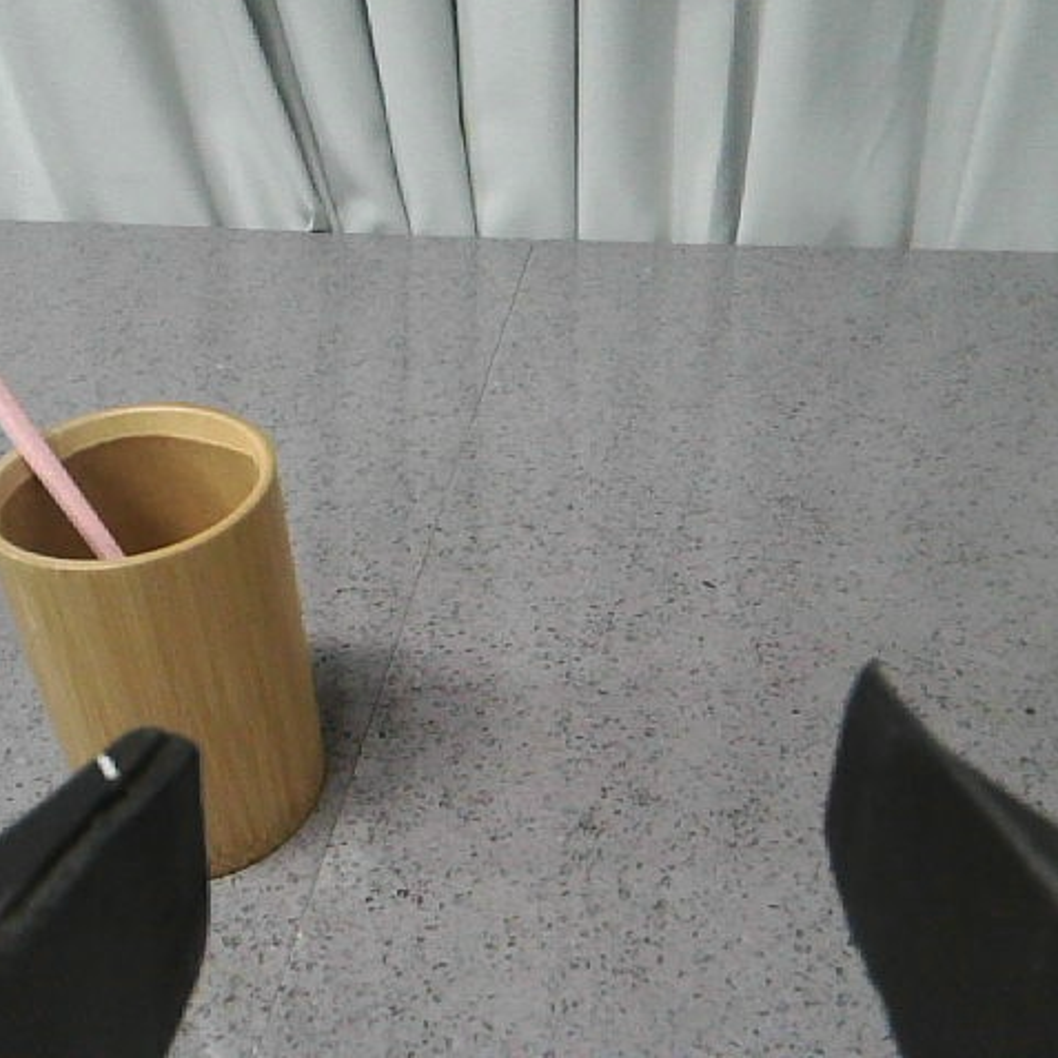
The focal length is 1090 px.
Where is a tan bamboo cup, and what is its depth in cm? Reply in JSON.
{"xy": [180, 637], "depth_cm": 30.0}
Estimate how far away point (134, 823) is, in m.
0.097
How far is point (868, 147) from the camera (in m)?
0.702
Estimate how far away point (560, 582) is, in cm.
46.7
